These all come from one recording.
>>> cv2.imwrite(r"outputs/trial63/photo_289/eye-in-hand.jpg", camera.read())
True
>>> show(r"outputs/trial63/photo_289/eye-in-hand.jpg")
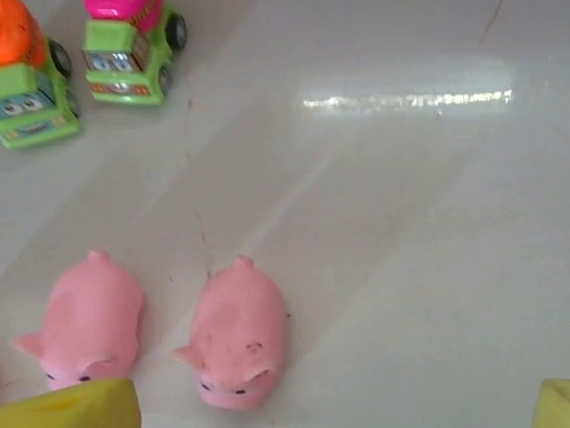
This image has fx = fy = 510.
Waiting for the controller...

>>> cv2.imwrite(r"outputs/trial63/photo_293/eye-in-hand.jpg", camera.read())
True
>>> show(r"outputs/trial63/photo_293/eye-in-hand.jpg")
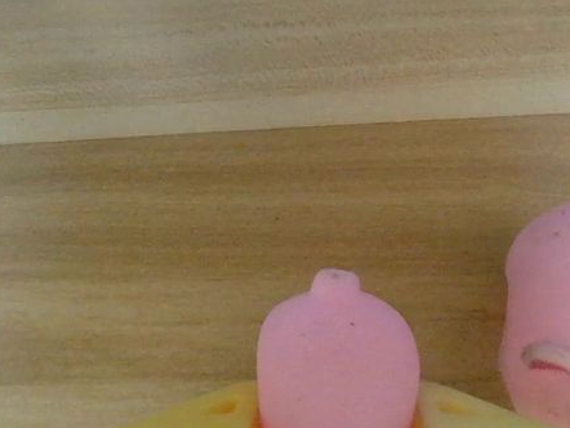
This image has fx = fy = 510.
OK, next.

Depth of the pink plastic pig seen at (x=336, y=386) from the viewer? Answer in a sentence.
Measured from the camera, the pink plastic pig seen at (x=336, y=386) is 75 millimeters away.
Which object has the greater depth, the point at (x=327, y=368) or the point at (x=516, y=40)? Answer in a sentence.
Between the point at (x=327, y=368) and the point at (x=516, y=40), the object deeper in the scene is the point at (x=516, y=40).
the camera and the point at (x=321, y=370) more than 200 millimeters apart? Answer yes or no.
no
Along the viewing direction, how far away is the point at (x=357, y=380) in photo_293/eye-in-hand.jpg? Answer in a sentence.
In camera coordinates, the point at (x=357, y=380) in photo_293/eye-in-hand.jpg has a depth of 75 millimeters.
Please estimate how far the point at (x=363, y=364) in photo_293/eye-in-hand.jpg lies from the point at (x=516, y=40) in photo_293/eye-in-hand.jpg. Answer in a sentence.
The segment joining the point at (x=363, y=364) in photo_293/eye-in-hand.jpg and the point at (x=516, y=40) in photo_293/eye-in-hand.jpg has a length of 104 millimeters.
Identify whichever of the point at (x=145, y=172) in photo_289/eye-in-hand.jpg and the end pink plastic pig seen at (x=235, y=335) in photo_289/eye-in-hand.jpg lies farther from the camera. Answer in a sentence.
Of the point at (x=145, y=172) in photo_289/eye-in-hand.jpg and the end pink plastic pig seen at (x=235, y=335) in photo_289/eye-in-hand.jpg, the camera is farther from the point at (x=145, y=172) in photo_289/eye-in-hand.jpg.
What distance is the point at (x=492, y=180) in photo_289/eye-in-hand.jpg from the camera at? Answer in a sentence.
Along the camera's viewing axis, the point at (x=492, y=180) in photo_289/eye-in-hand.jpg is 187 millimeters out.
